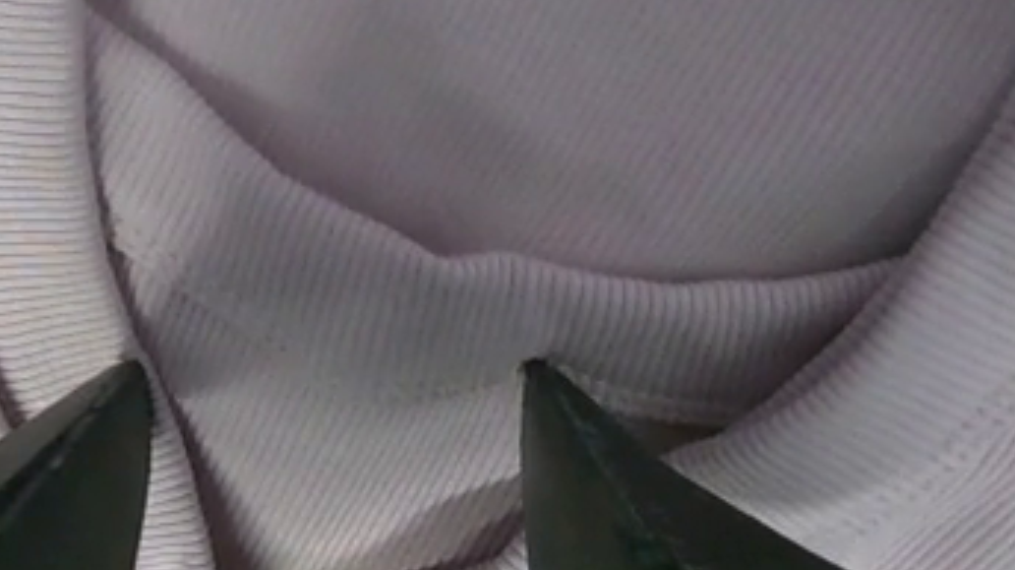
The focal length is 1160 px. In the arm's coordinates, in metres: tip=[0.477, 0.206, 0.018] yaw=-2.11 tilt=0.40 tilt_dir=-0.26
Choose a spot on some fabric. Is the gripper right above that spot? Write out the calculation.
Fabric: at (824, 93)
Spot straight below the gripper: (330, 394)
Gap right in the image ≈ 0.054 m
Gap up in the image ≈ 0.042 m
Image right, in the arm's axes = (cos(yaw), sin(yaw)) = (cos(-2.11), sin(-2.11)) = (-0.513, -0.858)
Image up, in the arm's axes = (-sin(yaw), cos(yaw)) = (0.858, -0.513)
Move = gap right × image right + gap up × image up = 0.054 × (-0.513, -0.858) + 0.042 × (0.858, -0.513) = (0.008, -0.068) m
Goal = tip + move = (0.477, 0.206) + (0.008, -0.068) = (0.485, 0.138) m
Distance to move = √(0.008² + (-0.068)²) = 0.068 m
Lined up (within 0.02 m)? 0.068 ≥ 0.02, so no
